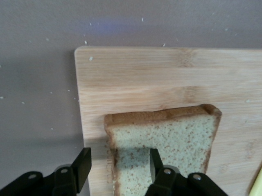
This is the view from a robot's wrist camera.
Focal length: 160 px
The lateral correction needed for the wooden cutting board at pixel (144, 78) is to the right.
